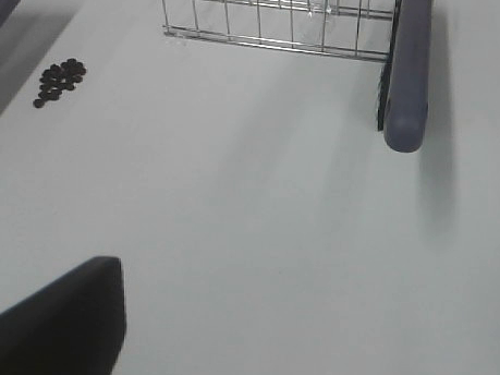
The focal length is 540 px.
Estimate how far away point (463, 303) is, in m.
0.410
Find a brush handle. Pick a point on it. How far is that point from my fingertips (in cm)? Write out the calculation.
Where the fingertips would meet: pixel (332, 294), depth ≈ 12.0 cm
Brush handle: pixel (407, 97), depth ≈ 35.6 cm
Ahead = object depth - fingertip depth = 35.6 - 12.0 = 23.6 cm
Right of the fingertips ≈ 5.0 cm
Down from the fingertips ≈ -6.7 cm
Distance = sqrt(ahead^2 + right^2 + down^2) = sqrt(23.6^2 + 5.0^2 + (-6.7)^2) = 25.0 cm
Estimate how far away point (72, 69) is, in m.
0.578
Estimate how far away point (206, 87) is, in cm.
56.8
